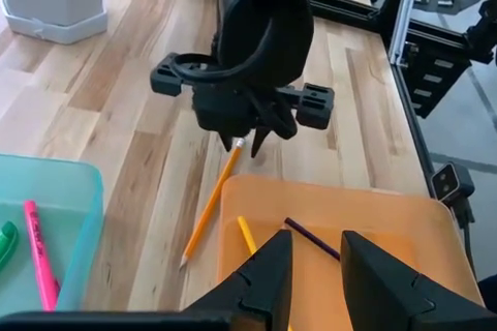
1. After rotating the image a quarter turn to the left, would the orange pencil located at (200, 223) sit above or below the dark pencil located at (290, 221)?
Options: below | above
below
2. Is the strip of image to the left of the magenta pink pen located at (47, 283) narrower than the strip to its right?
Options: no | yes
yes
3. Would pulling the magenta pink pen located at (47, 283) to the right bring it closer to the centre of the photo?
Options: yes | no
yes
